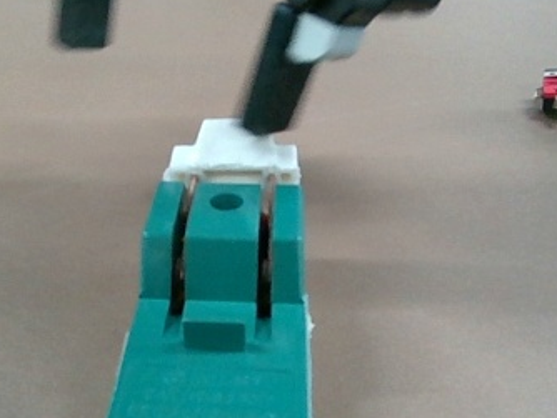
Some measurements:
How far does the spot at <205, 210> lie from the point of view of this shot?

17.2 cm

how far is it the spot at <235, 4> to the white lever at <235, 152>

34.0 cm

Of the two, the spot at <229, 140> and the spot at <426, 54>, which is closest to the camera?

the spot at <229, 140>

